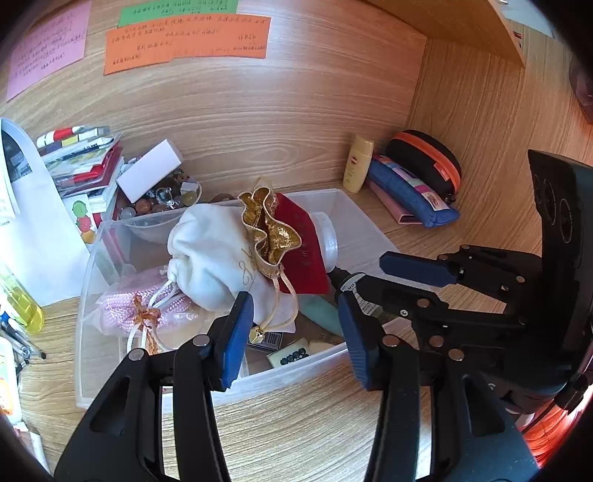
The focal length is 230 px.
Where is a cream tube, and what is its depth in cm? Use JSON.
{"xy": [358, 169], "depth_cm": 36.5}
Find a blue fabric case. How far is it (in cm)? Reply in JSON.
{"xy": [411, 200], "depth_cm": 31.1}
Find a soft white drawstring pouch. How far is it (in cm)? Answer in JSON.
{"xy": [211, 252], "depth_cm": 11.6}
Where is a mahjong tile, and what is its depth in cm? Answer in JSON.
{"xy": [289, 357], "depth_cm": 15.6}
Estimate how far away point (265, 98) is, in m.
0.265
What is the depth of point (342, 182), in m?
0.418
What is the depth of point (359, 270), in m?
0.235
